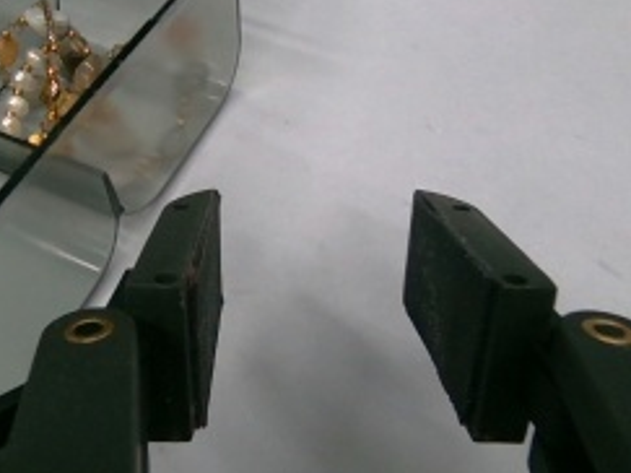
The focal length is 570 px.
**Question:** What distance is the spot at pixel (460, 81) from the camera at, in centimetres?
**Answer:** 16.4 centimetres.

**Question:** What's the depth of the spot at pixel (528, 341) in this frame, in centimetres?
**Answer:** 7.2 centimetres.

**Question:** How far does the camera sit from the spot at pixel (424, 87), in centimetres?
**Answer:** 16.2 centimetres.

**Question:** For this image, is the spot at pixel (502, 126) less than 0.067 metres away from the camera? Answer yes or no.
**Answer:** No.

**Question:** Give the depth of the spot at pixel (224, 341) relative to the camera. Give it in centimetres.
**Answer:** 12.0 centimetres.

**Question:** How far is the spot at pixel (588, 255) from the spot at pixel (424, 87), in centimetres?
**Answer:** 6.3 centimetres.

